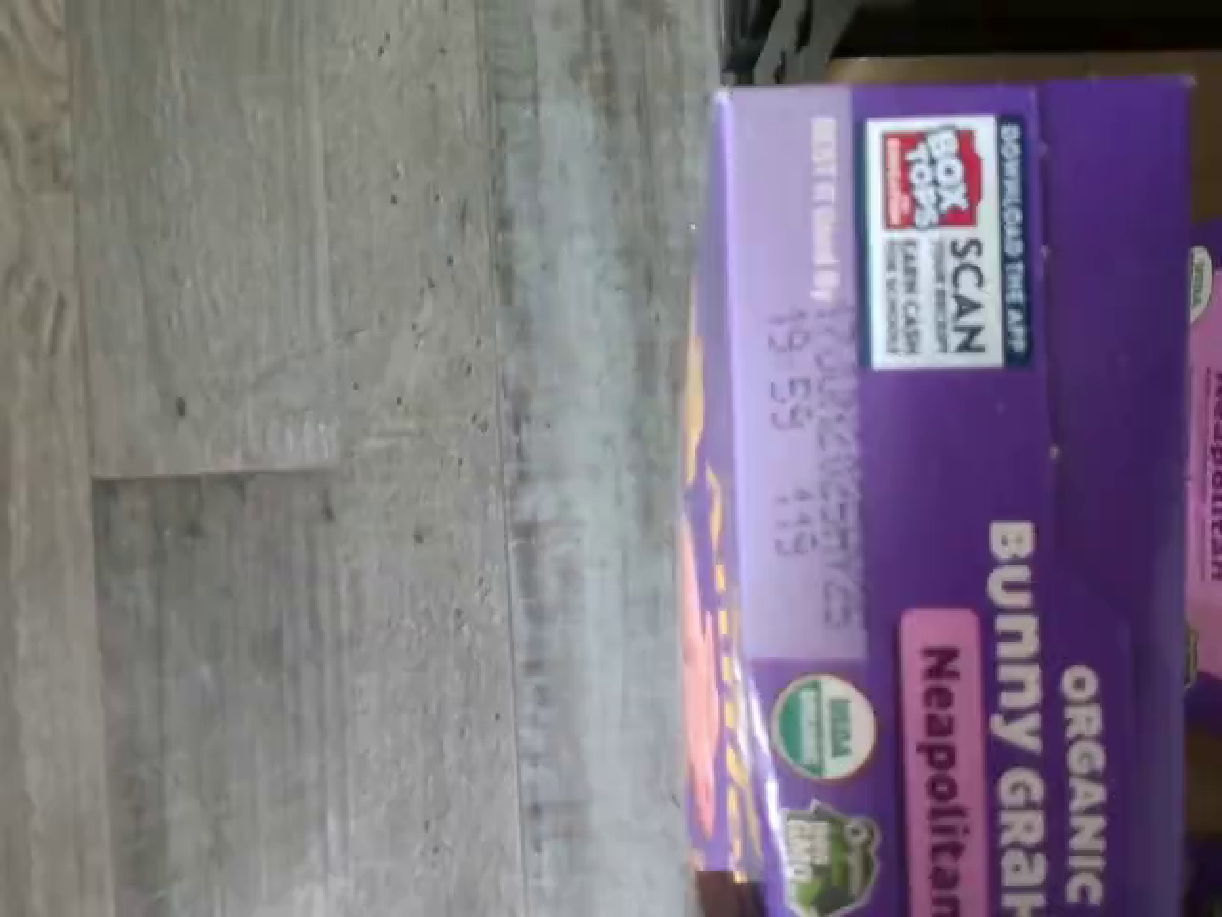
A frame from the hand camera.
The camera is 16.2 in above the floor.
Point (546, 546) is 0.0 in above the floor.
